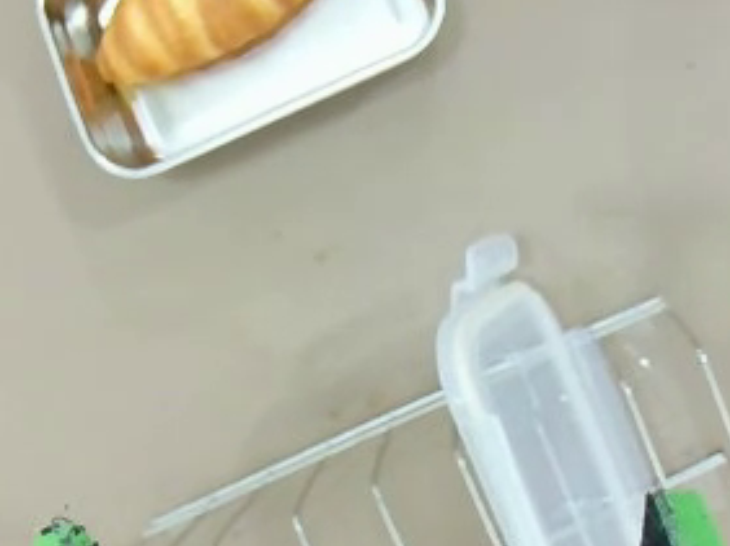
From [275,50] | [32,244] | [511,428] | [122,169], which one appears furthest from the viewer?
[32,244]

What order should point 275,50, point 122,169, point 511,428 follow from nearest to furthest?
point 511,428
point 122,169
point 275,50

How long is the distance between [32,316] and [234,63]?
0.597 ft

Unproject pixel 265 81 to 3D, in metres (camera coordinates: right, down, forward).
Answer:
(-0.052, -0.099, 0.481)

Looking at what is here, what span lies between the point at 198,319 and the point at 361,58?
0.161 meters

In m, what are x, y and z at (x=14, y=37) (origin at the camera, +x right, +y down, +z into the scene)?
(-0.201, -0.136, 0.505)

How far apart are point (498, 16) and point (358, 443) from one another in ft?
0.751

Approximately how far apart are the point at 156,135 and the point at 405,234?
0.470ft

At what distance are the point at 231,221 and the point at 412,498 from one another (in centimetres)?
17.2

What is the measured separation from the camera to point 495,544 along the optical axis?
0.468 m

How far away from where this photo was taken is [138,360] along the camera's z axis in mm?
502

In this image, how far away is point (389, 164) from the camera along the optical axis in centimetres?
47.2

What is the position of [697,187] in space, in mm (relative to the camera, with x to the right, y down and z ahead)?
(164, -44, 446)

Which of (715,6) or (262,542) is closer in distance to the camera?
(715,6)

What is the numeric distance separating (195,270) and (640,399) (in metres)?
0.240

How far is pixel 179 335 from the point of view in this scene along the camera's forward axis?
497mm

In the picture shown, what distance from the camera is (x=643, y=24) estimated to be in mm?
446

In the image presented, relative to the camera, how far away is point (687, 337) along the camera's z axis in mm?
450

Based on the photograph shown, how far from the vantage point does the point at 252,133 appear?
1.585 feet

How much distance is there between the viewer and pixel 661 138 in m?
0.448

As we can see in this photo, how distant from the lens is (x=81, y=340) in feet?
1.664

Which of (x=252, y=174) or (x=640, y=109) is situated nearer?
(x=640, y=109)
